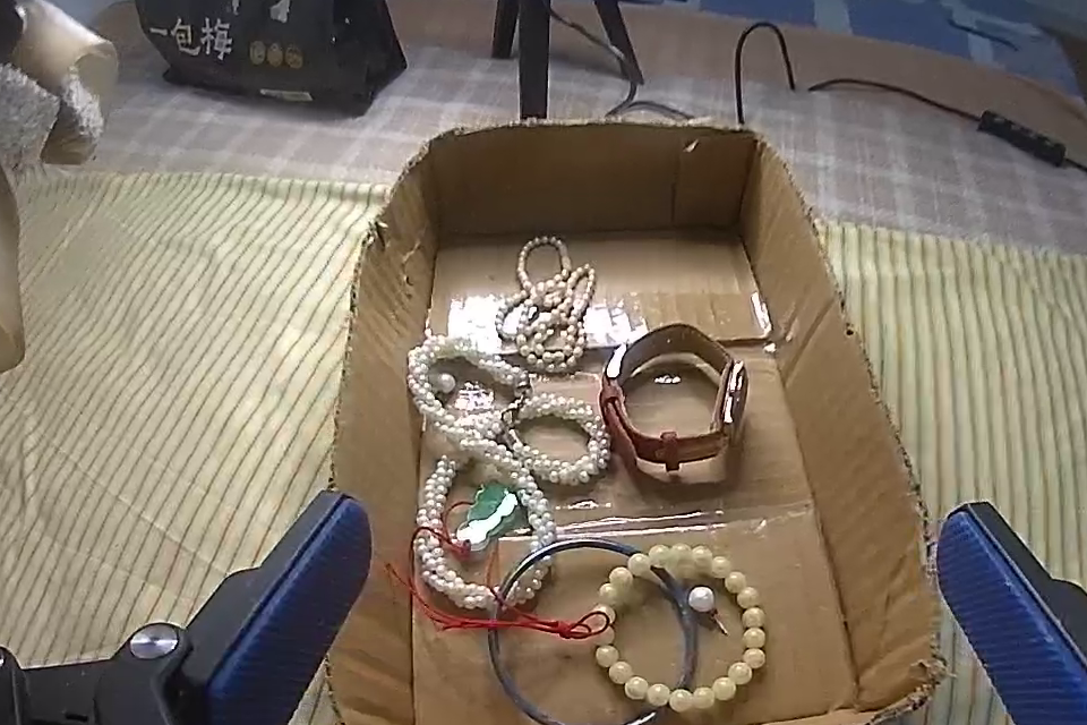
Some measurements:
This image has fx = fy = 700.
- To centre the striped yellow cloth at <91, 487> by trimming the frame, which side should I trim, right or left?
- right
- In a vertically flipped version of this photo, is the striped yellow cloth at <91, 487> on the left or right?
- left
